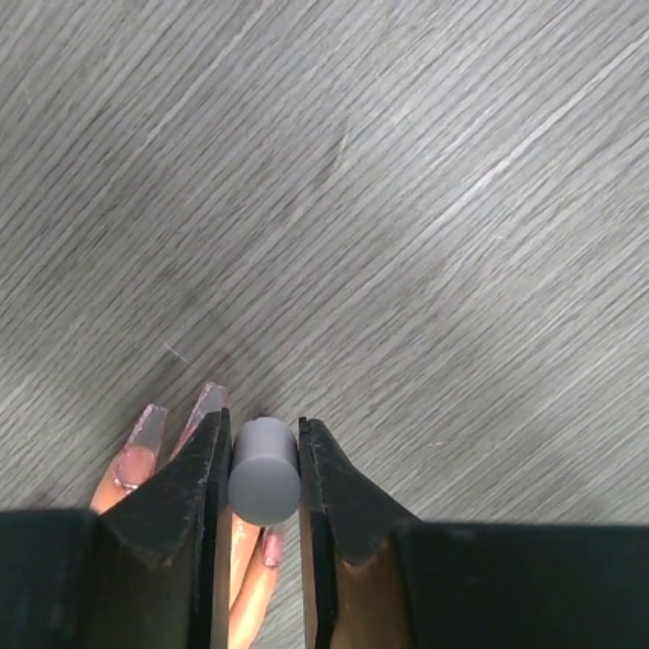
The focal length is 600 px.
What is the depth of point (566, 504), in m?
0.200
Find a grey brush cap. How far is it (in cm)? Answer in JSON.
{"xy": [264, 481], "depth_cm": 12.4}
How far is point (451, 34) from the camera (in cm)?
14.2
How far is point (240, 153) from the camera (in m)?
0.150
